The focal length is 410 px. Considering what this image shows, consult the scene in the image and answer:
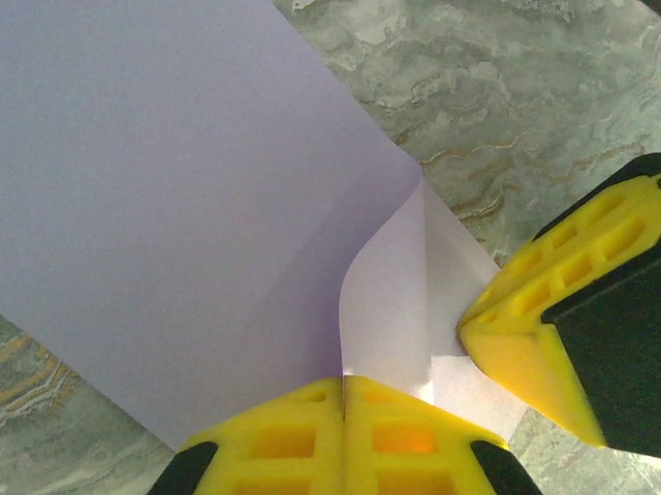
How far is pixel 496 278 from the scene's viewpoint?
0.126 metres

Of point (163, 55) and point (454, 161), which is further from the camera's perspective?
point (454, 161)

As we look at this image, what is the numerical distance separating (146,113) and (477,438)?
9.8 centimetres

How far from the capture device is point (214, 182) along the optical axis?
0.330 ft

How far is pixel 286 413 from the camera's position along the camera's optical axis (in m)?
0.073

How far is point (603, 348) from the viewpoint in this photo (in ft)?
0.268

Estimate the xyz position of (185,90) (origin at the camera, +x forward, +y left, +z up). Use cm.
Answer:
(10.0, 3.7, 3.9)

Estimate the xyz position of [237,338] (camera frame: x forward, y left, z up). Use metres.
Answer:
(0.099, 0.024, -0.022)

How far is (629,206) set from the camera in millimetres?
93

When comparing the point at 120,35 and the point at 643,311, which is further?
the point at 120,35

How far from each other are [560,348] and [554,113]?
10.4 centimetres

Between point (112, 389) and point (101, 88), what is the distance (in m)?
0.068

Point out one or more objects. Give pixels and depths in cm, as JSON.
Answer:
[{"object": "sheet", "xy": [177, 197], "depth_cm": 9.7}]

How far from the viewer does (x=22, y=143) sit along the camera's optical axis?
0.282 ft

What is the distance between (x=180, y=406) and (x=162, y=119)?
6.8 cm

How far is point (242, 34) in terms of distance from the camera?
0.107 meters

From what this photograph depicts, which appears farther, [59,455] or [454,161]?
[454,161]

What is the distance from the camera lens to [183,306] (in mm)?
95
